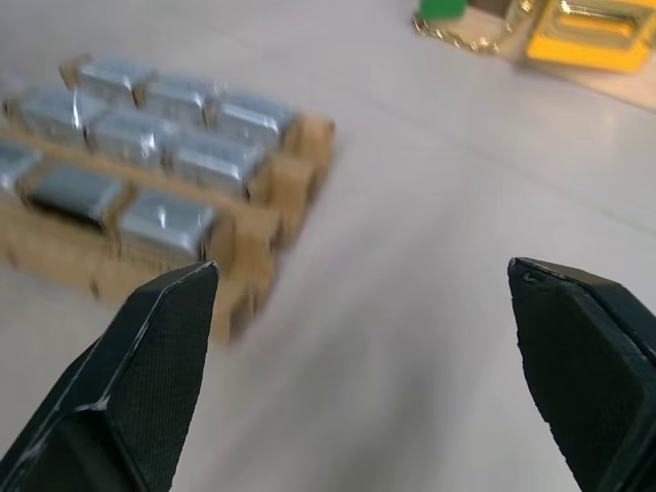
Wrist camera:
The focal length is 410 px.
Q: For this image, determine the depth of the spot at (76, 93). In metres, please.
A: 0.227 metres
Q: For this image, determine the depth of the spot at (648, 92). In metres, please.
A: 0.370 metres
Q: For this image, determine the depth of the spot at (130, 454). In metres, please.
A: 0.059 metres
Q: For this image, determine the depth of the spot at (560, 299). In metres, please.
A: 0.076 metres
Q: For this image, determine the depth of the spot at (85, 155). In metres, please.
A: 0.210 metres
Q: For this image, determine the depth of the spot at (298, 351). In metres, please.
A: 0.187 metres
